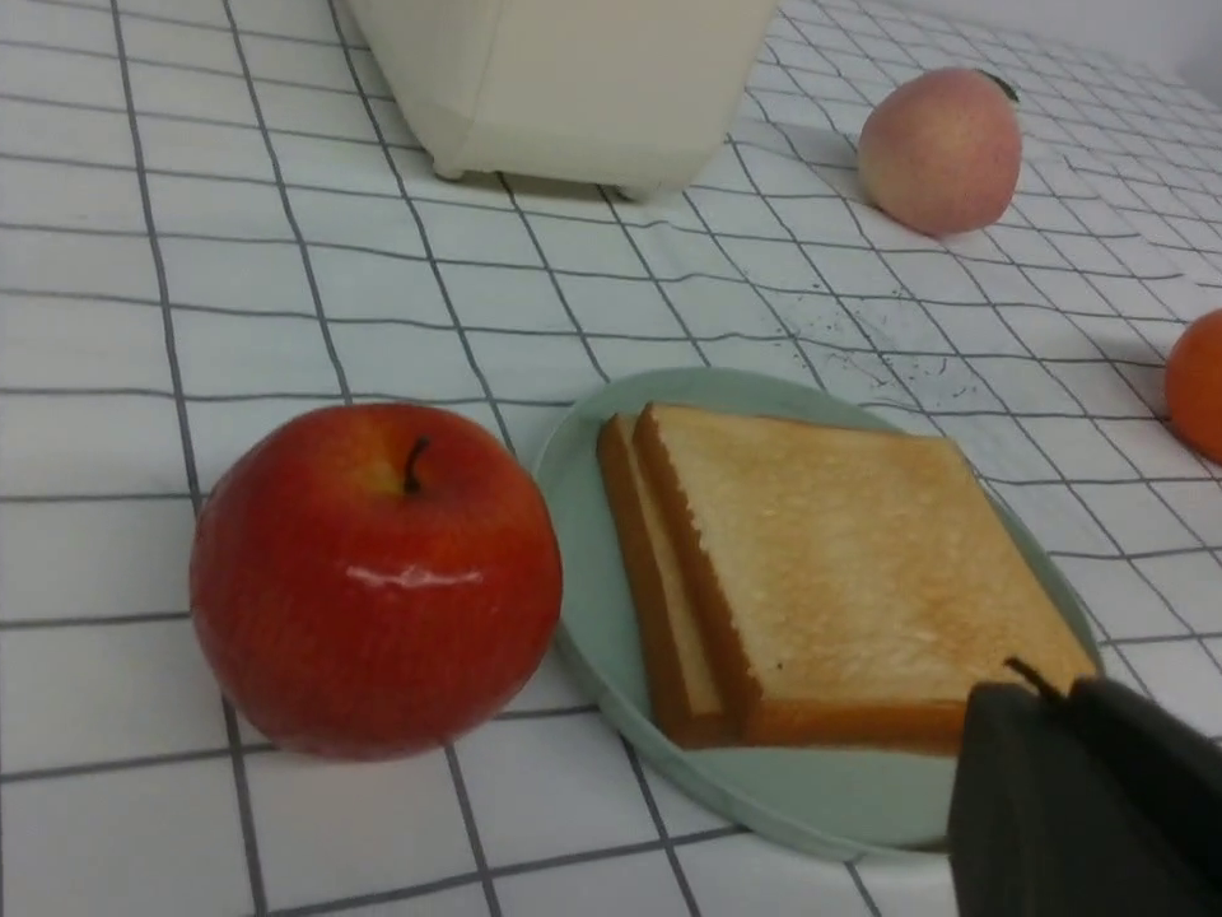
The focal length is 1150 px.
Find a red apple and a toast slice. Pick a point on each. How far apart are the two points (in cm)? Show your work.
Red apple: pixel (373, 555), depth ~ 22.2 cm
Toast slice: pixel (866, 590), depth ~ 31.7 cm
Offset in the image plane ~ 11.8 cm
Depth offset = 31.7 - 22.2 = 9.5 cm
Straight-line distance = sqrt(offset in the image plane**2 + depth offset**2) = sqrt(11.8**2 + 9.5**2) = 15.1 cm
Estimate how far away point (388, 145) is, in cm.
47.5
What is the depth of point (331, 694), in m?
0.223
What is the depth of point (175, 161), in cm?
41.4
